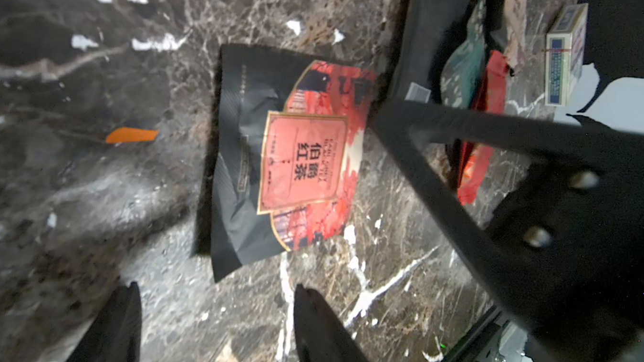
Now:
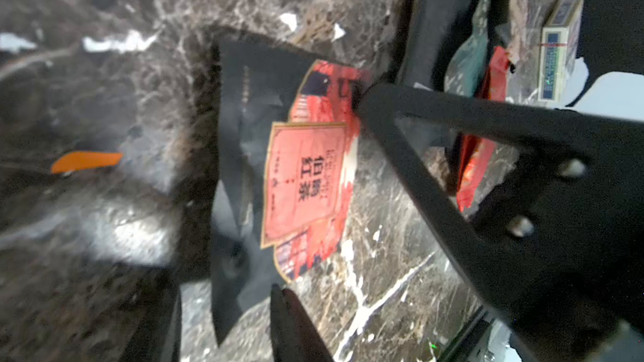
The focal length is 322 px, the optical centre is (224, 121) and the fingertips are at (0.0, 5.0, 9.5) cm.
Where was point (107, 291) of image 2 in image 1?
[144, 244]
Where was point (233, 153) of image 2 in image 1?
[232, 133]
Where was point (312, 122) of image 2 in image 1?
[308, 113]
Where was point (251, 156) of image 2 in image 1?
[249, 137]
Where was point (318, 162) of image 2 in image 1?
[315, 148]
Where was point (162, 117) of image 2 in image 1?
[189, 103]
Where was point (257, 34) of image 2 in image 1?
[266, 38]
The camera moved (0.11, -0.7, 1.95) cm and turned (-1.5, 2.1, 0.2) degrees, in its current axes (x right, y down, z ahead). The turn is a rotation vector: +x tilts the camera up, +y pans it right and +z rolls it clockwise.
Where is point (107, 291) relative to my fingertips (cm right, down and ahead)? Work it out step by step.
Match in image 1: (144, 244)
Lens distortion: small
Without the rotation = (144, 244) rotated by (1.5, -2.1, -0.2) degrees = (133, 236)
Parallax in y = 236 - 291 = -55 px
Pixels from centre = 236 - 121 = 115 px
Depth = (focal length × move down - pixels from centre × move ahead) / parallax = (322 × (-0.7) - 115 × 1.95) / (-55) = (-225.4 - 224.25) / (-55) = -449.65 / (-55) = 8.2 cm
Right of the camera ≈ -3.0 cm
Down from the camera ≈ 4.1 cm
Offset = (right, down, depth) - fingertips = (-3.0, 4.1, 8.2) - (0.0, 5.0, 9.5) = (-3.0, -0.9, -1.3) cm
Between the fingers? maybe
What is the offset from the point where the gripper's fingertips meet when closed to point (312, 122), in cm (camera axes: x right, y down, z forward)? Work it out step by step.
Match in image 1: (308, 113)
Lens distortion: small
Without the rotation = (308, 113) rotated by (1.5, -2.1, -0.2) degrees = (296, 104)
Parallax in y = 104 - 122 = -18 px
Pixels from centre = 104 - 121 = -17 px
Depth = (focal length × move down - pixels from centre × move ahead) / parallax = (322 × (-0.7) - (-17) × 1.95) / (-18) = (-225.4 - (-33.15)) / (-18) = -192.25 / (-18) = 10.7 cm
Right of the camera = (x - centre x) × depth / focal length = (312 - 224) × 10.7 / 322 = 2.9 cm
Down from the camera = (y - centre y) × depth / focal length = (122 - 121) × 10.7 / 322 = 0.0 cm
Offset = (right, down, depth) - fingertips = (2.9, 0.0, 10.7) - (0.0, 5.0, 9.5) = (2.9, -5.0, 1.2) cm
Between the fingers? no
